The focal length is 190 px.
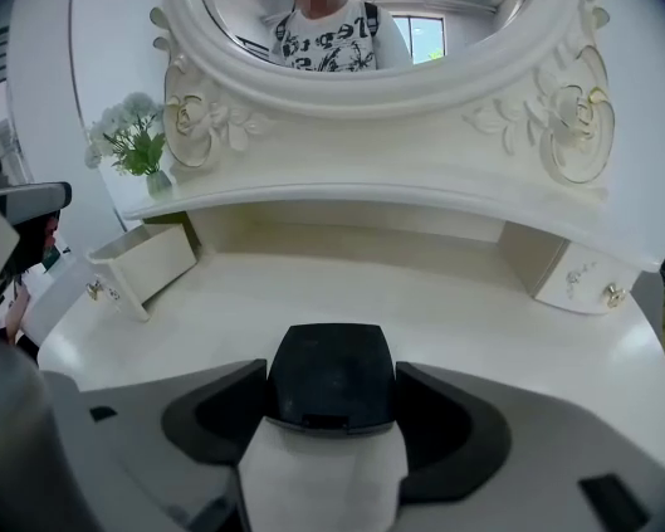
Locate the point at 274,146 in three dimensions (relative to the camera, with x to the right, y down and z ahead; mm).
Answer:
(-76, -159, 222)

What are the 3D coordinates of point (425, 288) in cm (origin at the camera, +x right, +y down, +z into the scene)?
(8.8, 2.1, 16.8)

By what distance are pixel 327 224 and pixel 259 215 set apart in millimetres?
113

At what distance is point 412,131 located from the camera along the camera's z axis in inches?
6.78

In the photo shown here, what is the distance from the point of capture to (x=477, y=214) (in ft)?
0.352

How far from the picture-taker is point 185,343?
13.4 cm

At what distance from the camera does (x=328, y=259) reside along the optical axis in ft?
0.694

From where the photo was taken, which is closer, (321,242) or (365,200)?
(365,200)

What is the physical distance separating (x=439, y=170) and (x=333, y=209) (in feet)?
0.457

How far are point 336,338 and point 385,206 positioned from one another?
185 millimetres

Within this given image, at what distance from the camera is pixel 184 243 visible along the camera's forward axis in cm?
20.4

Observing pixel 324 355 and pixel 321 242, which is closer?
pixel 324 355

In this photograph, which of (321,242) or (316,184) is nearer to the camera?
(316,184)

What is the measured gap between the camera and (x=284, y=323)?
0.491 feet

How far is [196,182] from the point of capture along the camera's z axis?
0.232 meters

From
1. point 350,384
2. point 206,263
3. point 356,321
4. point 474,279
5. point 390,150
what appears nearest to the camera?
point 350,384

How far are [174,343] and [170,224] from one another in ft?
0.512

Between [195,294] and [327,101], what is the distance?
254 millimetres

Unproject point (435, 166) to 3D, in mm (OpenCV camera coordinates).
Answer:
(113, -109, 181)

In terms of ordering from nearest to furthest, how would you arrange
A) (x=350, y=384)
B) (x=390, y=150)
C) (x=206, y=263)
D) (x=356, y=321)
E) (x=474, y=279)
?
(x=350, y=384) → (x=356, y=321) → (x=474, y=279) → (x=390, y=150) → (x=206, y=263)

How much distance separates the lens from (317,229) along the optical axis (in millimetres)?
263

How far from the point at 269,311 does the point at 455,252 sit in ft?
0.705

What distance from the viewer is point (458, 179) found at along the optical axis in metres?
0.148
